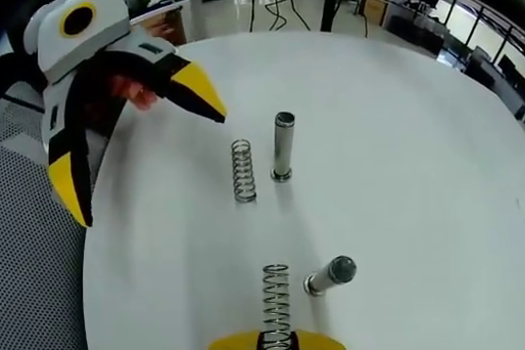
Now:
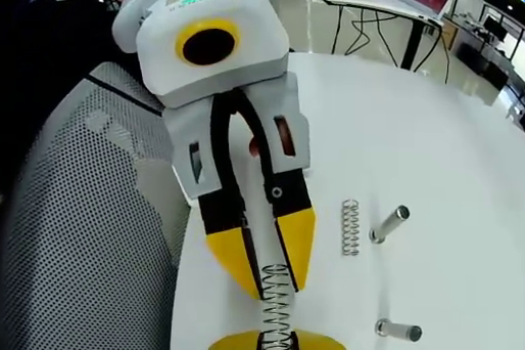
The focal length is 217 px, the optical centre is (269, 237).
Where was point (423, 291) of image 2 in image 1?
[363, 226]
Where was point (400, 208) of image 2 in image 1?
[280, 115]
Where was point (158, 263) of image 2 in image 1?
[70, 265]
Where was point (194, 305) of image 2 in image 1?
[97, 298]
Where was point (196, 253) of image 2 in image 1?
[95, 243]
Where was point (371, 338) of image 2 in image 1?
[301, 301]
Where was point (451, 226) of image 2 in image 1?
[385, 150]
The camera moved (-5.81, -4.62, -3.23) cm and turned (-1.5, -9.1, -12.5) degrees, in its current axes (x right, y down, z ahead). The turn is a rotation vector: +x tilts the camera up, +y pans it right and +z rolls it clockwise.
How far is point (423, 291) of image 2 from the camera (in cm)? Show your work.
In image 1: (363, 226)
Lens distortion: too large to triangulate
Estimated depth ≈ 16.9 cm
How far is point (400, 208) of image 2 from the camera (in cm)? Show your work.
In image 1: (280, 115)
Lens distortion: too large to triangulate
Estimated depth ≈ 13.8 cm
